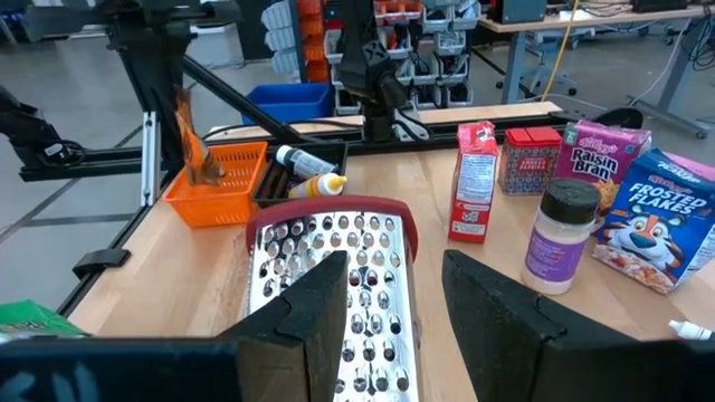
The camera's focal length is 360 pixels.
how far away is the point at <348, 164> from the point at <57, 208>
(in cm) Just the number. 247.4
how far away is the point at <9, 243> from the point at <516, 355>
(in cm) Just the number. 272.3
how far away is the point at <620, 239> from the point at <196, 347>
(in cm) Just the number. 43.6
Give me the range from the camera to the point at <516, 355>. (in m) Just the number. 0.065
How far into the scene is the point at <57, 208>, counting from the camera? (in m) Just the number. 2.233
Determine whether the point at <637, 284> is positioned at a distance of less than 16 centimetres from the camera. No.
